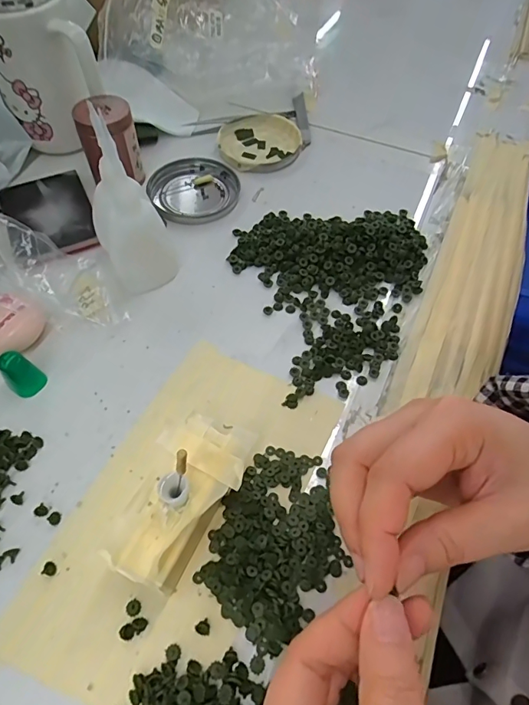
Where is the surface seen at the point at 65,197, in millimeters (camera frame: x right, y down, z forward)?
(-170, -132, 381)

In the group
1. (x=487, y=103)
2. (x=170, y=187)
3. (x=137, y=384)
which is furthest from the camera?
(x=487, y=103)

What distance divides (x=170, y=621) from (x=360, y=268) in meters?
0.262

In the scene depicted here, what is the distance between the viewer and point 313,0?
2.235 ft

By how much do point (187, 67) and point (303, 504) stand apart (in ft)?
1.404

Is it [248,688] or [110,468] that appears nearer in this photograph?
[248,688]

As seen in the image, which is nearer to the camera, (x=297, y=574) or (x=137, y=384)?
(x=297, y=574)

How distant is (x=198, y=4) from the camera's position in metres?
0.455

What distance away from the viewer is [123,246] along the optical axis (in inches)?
11.68

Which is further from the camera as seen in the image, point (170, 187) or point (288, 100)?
point (288, 100)

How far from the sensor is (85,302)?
32.3 cm

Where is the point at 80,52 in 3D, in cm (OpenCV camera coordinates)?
(-14.5, -23.6, 35.1)

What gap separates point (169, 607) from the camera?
0.740 ft

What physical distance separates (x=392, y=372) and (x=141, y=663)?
217mm

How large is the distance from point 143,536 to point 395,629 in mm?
118

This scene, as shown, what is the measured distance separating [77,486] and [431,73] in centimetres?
115.2

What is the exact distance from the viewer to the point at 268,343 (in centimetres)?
31.6

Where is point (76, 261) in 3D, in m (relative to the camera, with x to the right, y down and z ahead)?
(-0.144, -0.070, 0.342)

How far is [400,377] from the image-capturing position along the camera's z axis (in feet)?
0.975

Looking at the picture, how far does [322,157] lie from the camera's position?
0.450 meters

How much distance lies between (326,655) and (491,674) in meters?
0.182

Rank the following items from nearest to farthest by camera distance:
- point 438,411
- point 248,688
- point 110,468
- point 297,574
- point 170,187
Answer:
point 438,411 → point 248,688 → point 297,574 → point 110,468 → point 170,187

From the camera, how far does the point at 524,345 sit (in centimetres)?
86.8
